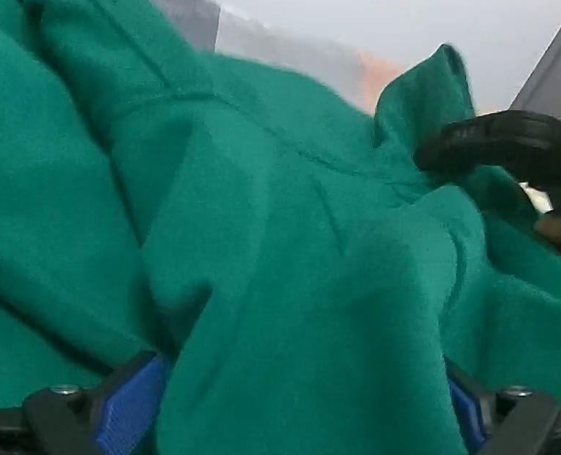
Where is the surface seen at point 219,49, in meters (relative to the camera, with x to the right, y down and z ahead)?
(-0.060, -0.173, 0.510)

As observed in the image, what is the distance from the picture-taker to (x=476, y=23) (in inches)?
62.60

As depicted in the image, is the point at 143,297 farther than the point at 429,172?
No

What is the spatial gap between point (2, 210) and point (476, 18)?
67.51 inches

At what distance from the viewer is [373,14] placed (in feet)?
5.10

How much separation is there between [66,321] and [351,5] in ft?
5.14

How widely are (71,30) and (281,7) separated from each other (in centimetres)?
141.7

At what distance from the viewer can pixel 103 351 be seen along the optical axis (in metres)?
0.16

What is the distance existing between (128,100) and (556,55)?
5.876 ft

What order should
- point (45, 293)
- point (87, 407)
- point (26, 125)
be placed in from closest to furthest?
point (87, 407)
point (45, 293)
point (26, 125)

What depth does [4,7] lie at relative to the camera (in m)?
0.23

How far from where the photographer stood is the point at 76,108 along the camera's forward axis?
0.22 metres

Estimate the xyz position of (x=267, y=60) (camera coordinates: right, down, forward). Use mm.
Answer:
(-14, -170, 534)

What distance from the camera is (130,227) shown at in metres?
0.19

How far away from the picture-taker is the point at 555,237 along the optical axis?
27.4 centimetres

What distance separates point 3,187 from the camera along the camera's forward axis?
17.5 cm

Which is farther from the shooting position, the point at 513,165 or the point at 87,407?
the point at 513,165

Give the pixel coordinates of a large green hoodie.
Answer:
(294, 230)
